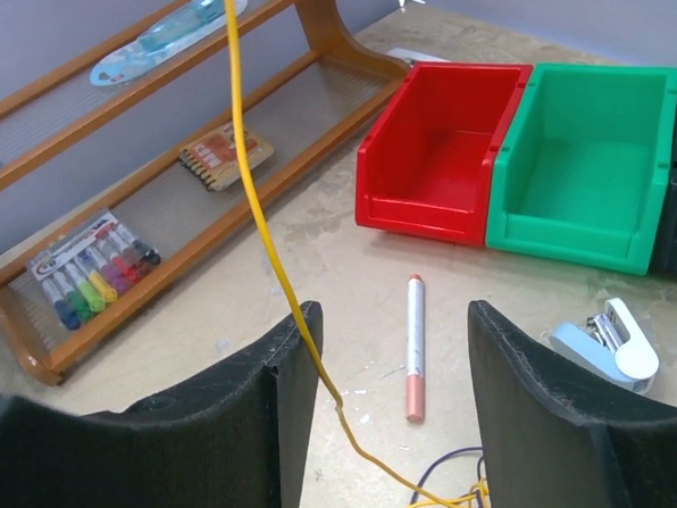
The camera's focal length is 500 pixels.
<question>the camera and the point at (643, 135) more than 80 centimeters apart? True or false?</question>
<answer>false</answer>
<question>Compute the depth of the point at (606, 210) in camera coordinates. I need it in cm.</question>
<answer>40.0 centimeters</answer>
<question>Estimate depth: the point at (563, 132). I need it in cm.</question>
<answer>45.9 centimeters</answer>
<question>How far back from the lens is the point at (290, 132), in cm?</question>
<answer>61.0 centimeters</answer>
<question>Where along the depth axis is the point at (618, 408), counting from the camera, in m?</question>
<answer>0.064 meters</answer>
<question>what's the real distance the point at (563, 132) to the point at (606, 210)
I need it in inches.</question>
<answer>4.0 inches</answer>
